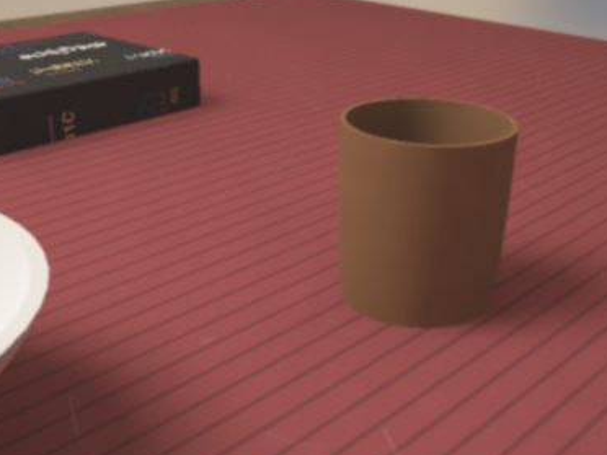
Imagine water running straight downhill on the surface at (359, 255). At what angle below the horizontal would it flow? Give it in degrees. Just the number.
87

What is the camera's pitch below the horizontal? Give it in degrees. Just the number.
22

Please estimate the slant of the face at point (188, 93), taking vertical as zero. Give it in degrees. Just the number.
0

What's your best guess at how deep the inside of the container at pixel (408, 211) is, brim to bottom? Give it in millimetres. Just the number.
54

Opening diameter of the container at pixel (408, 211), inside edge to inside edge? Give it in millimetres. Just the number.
50

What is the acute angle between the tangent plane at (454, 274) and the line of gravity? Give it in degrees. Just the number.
3

